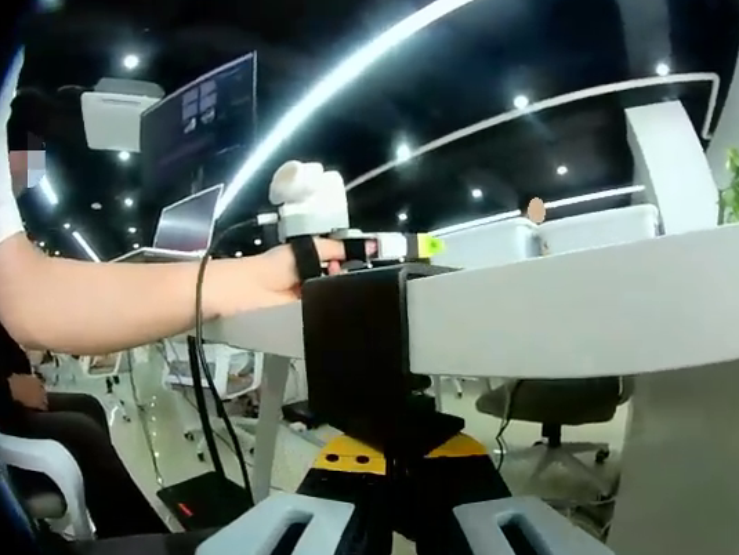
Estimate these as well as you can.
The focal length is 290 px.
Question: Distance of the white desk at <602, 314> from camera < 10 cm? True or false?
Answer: true

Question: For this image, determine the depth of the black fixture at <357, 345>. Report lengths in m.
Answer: 0.086 m

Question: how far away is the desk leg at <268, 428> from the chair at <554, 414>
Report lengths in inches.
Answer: 32.8 in

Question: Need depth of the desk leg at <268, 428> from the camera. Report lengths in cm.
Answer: 67.8 cm

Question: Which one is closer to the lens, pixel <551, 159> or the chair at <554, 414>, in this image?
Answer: the chair at <554, 414>

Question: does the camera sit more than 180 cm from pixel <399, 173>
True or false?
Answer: true

